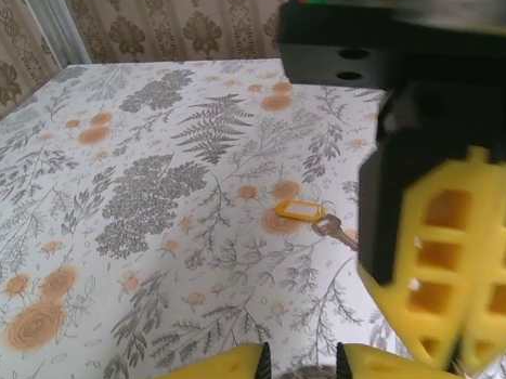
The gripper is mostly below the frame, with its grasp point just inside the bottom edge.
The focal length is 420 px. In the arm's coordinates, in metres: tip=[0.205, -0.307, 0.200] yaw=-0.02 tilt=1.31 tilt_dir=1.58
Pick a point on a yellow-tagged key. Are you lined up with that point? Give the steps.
Yellow-tagged key: at (300, 209)
Going straight down, the gripper lands: below the image
Offset right in the image ≈ -0.022 m
Offset up in the image ≈ 0.250 m
Image right, in the arm's axes = (cos(yaw), sin(yaw)) = (cos(-0.02), sin(-0.02)) = (1.000, -0.020)
Image up, in the arm's axes = (-sin(yaw), cos(yaw)) = (0.020, 1.000)
Move = offset right × image right + offset up × image up = -0.022 × (1.000, -0.020) + 0.250 × (0.020, 1.000) = (-0.017, 0.250) m
New position = tip + move = (0.205, -0.307) + (-0.017, 0.250) = (0.188, -0.057) m
Length of the move = √((-0.017)² + 0.250²) = 0.251 m
Lined up (within 0.02 m)? 0.251 ≥ 0.02, so no
